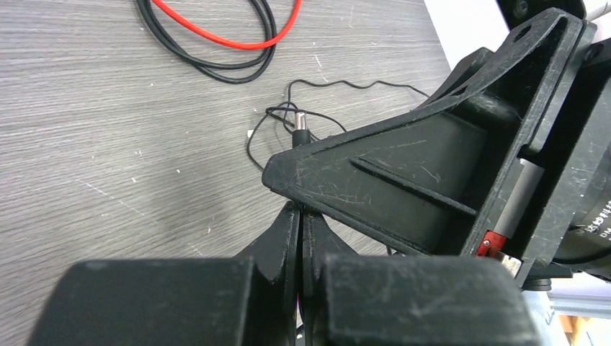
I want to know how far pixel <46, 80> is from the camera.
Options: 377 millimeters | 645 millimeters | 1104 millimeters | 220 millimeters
220 millimeters
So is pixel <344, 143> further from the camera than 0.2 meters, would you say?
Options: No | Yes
No
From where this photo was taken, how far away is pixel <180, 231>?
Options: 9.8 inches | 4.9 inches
9.8 inches
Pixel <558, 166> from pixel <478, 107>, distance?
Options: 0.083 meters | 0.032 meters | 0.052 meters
0.032 meters
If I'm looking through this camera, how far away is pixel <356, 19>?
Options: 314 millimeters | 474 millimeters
474 millimeters
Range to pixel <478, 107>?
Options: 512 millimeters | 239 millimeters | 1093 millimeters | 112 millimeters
112 millimeters
